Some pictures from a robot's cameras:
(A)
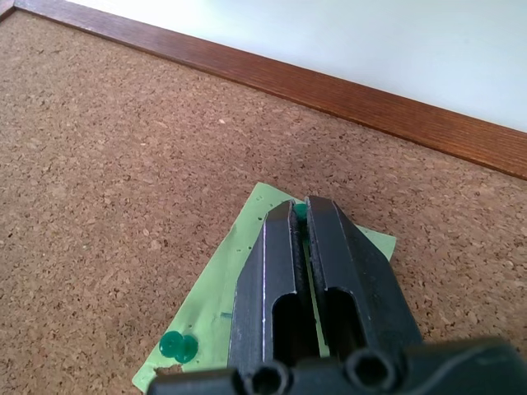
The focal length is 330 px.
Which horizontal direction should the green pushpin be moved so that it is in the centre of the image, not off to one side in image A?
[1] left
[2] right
2

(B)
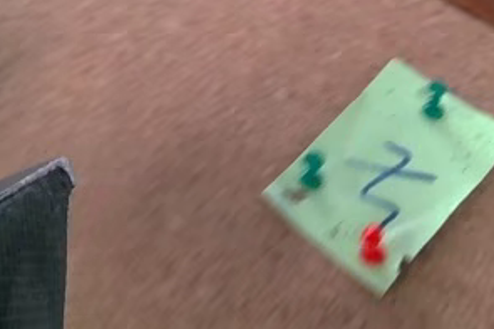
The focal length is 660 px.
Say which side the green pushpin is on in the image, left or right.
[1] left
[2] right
2

